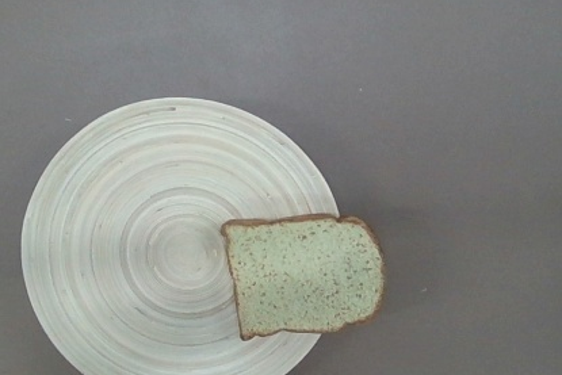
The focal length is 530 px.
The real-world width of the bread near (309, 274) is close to 0.138 metres.
